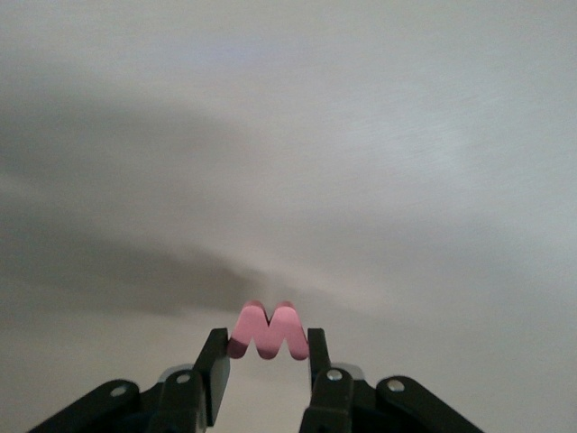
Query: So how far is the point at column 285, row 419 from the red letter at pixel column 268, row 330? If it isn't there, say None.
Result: 11 centimeters.
